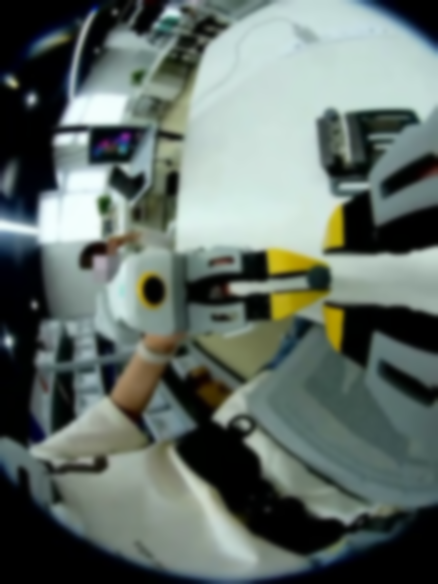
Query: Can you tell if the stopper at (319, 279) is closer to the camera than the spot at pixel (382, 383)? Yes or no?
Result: no
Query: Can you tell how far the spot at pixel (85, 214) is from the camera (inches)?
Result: 112.8
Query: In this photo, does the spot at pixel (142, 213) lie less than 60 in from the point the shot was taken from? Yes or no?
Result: no
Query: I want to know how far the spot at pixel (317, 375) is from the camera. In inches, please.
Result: 8.6
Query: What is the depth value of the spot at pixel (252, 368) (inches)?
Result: 57.1
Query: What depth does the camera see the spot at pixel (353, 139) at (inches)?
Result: 5.7
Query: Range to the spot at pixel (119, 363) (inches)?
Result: 65.0
